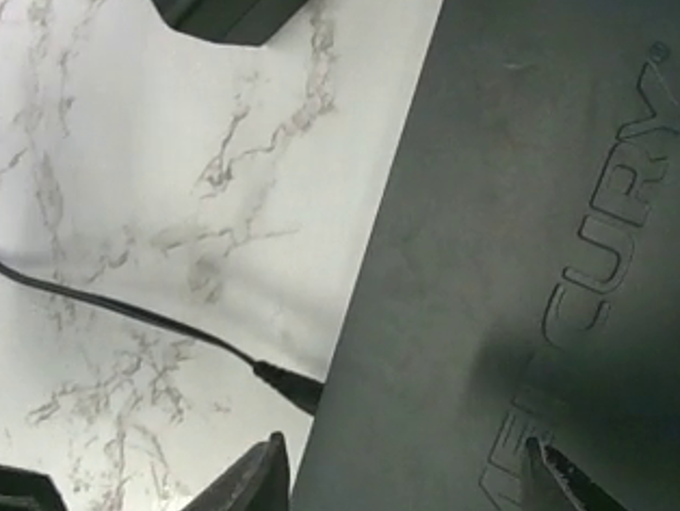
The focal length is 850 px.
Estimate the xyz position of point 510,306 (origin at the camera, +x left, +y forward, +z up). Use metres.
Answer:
(-0.035, 0.174, -0.011)

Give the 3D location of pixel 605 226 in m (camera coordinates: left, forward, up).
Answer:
(-0.051, 0.161, 0.006)

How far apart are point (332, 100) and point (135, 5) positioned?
7.1 centimetres

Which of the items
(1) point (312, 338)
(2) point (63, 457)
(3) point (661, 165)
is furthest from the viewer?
(2) point (63, 457)

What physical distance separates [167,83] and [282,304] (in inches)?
2.79

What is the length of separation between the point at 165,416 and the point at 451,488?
11.1 centimetres

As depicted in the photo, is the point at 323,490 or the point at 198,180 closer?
the point at 323,490

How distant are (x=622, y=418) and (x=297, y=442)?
0.10m

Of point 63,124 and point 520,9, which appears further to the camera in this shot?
point 63,124

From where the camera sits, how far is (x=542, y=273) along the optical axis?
0.556ft

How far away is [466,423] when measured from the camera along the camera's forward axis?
18.1cm

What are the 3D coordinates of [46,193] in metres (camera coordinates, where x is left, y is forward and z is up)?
(0.092, 0.280, 0.019)

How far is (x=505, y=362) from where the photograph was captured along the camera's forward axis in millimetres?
175

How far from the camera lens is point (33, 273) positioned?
288 mm

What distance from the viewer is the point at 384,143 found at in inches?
8.43

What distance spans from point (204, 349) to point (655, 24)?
155 millimetres

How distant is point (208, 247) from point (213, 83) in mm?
45

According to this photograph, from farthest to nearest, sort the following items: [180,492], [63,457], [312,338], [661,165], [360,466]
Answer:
[63,457], [180,492], [312,338], [360,466], [661,165]

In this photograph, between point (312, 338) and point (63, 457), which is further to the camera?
point (63, 457)

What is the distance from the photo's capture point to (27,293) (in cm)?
29.0

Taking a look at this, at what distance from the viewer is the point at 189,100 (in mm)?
246

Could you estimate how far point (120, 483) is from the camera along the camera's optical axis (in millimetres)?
277

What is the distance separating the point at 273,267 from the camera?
0.24 m
